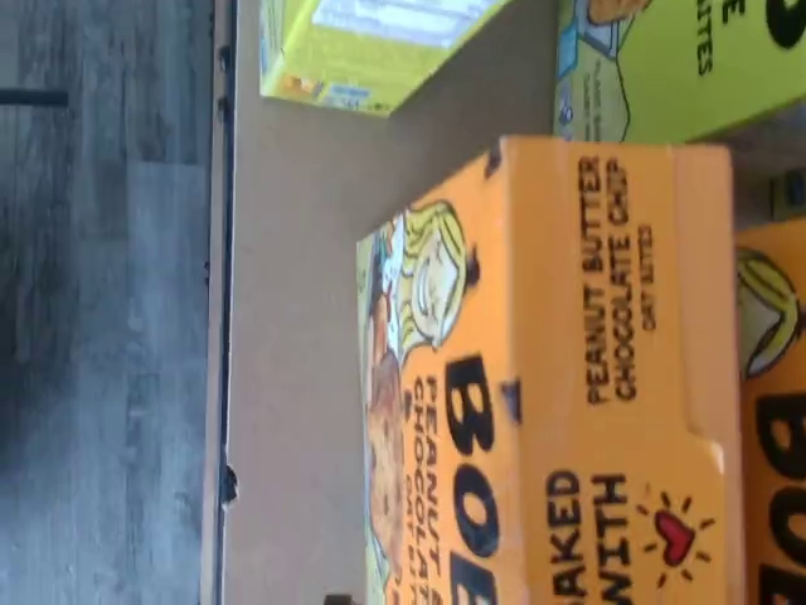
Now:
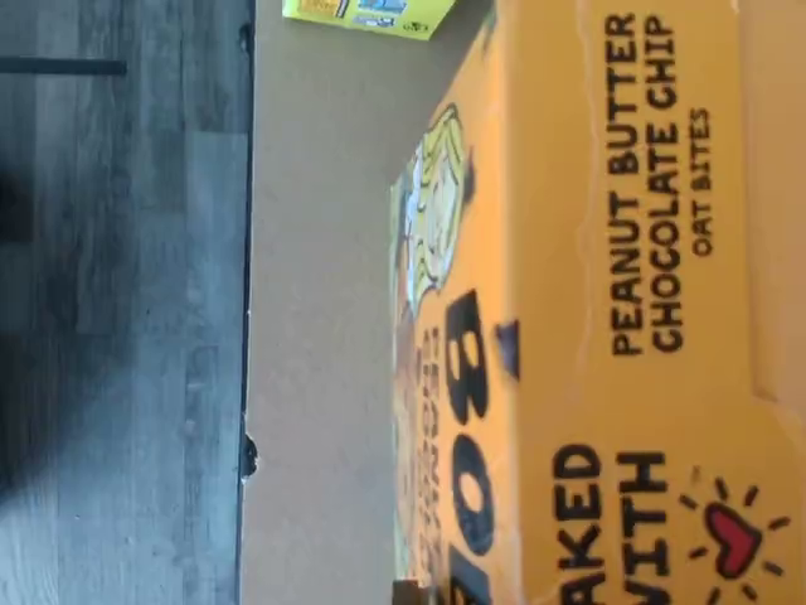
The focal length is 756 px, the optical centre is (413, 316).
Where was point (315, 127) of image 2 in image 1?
[289, 192]
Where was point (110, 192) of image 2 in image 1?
[50, 221]
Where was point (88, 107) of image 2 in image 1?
[28, 137]
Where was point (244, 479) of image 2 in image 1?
[225, 505]
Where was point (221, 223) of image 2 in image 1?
[163, 252]
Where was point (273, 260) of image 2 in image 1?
[252, 308]
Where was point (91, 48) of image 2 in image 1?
[31, 79]
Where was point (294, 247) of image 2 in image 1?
[270, 297]
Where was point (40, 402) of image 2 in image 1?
out of view
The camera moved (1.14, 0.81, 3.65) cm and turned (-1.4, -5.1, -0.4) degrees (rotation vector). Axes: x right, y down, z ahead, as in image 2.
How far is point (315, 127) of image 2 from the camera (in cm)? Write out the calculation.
Same point in image 1: (289, 192)
Lens distortion: small
With the camera's turn undone = (289, 192) rotated by (1.4, 5.1, 0.4) degrees = (358, 174)
Parallax in y = 174 - 127 = 47 px
Pixels from centre = 174 - 316 = -142 px
Depth = (focal length * move down - pixels from centre * move ahead) / parallax = (756 * 0.81 - (-142) * 3.65) / 47 = (612.36 - (-518.3)) / 47 = 1130.66 / 47 = 24.1 cm
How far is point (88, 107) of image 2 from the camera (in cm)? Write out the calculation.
Same point in image 1: (28, 137)
Lens distortion: small
With the camera's turn undone = (28, 137) rotated by (1.4, 5.1, 0.4) degrees = (109, 123)
Parallax in x = 109 - 88 = 21 px
Pixels from centre = 109 - 413 = -304 px
Depth = (focal length * move right - pixels from centre * move ahead) / parallax = (756 * 1.14 - (-304) * 3.65) / 21 = (861.84 - (-1109.6)) / 21 = 1971.44 / 21 = 93.9 cm
